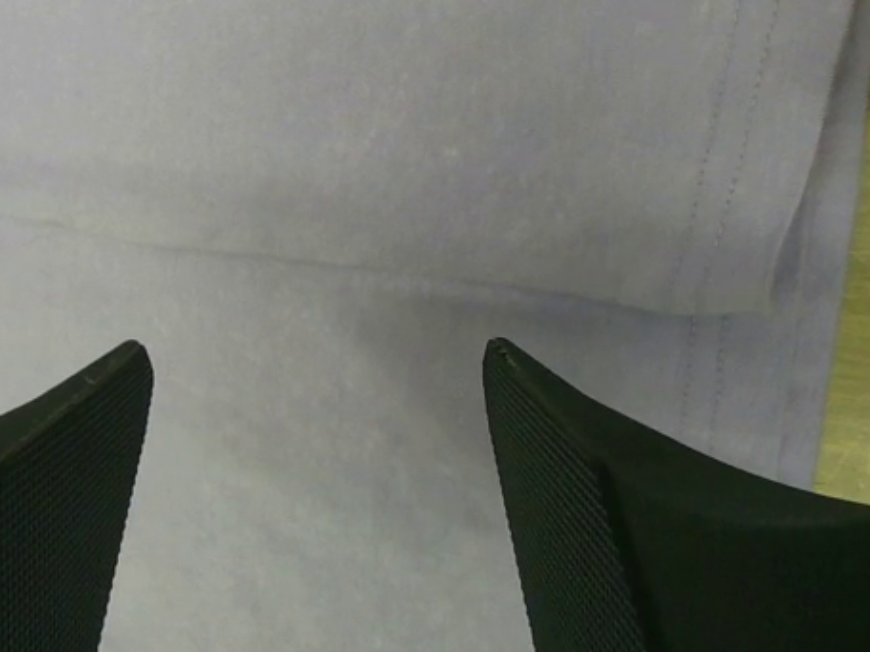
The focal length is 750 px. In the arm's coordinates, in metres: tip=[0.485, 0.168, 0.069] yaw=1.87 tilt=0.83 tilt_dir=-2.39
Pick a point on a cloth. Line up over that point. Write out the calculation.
Cloth: at (313, 130)
Where the gripper would land: (401, 307)
Error right in the image ≈ -0.024 m
Error up in the image ≈ 0.045 m
Image right, in the arm's axes = (cos(yaw), sin(yaw)) = (cos(1.87), sin(1.87)) = (-0.295, 0.956)
Image up, in the arm's axes = (-sin(yaw), cos(yaw)) = (-0.956, -0.295)
Move = error right * image right + error up * image up = -0.024 * (-0.295, 0.956) + 0.045 * (-0.956, -0.295) = (-0.036, -0.036) m
Goal = tip + move = (0.485, 0.168) + (-0.036, -0.036) = (0.449, 0.132) m
Distance to move = sqrt((-0.036)^2 + (-0.036)^2) = 0.051 m
Lined up before the move (within 0.02 m)? 0.051 >= 0.02, so no
